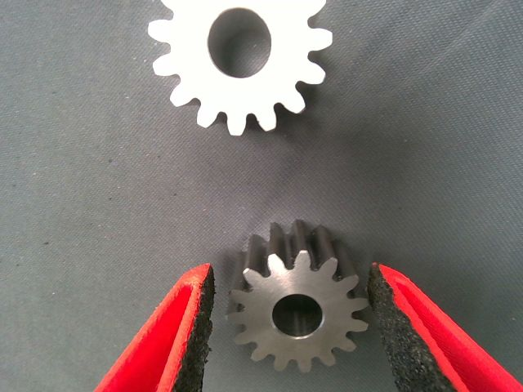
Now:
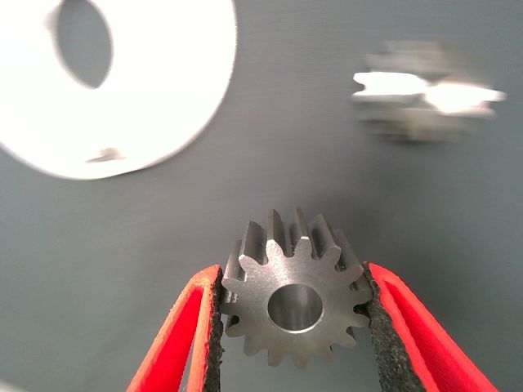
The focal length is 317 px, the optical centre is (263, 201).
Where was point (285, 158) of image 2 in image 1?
[118, 171]
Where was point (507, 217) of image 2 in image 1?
[448, 218]
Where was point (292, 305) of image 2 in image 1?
moved
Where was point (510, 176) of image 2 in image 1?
[446, 160]
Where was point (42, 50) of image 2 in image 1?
out of view
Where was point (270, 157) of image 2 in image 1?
[97, 173]
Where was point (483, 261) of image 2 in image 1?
[424, 282]
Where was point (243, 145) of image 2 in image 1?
[53, 161]
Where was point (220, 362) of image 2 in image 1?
on the gripper
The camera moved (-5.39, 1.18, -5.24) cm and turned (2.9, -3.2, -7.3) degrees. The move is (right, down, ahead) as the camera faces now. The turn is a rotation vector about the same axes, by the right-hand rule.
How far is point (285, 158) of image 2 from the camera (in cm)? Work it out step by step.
Same point in image 1: (118, 171)
Lens distortion: small
Corrected for the turn = (118, 171) rotated by (-2.9, 3.2, 7.3) degrees = (143, 171)
Shift in x = 143 - 285 = -142 px
Pixels from centre = 143 - 263 = -120 px
Depth = (focal length * move right - pixels from centre * move ahead) / shift = (317 * (-5.39) - (-120) * (-5.24)) / (-142) = (-1708.63 - 628.8) / (-142) = -2337.43 / (-142) = 16.5 cm
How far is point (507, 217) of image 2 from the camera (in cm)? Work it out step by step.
Same point in image 1: (448, 218)
Lens distortion: small
Corrected for the turn = (448, 218) rotated by (-2.9, 3.2, 7.3) degrees = (469, 261)
Shift in y = 261 - 217 = 44 px
Pixels from centre = 261 - 201 = 60 px
Depth = (focal length * move down - pixels from centre * move ahead) / shift = (317 * 1.18 - 60 * (-5.24)) / 44 = (374.06 - (-314.4)) / 44 = 688.46 / 44 = 15.6 cm
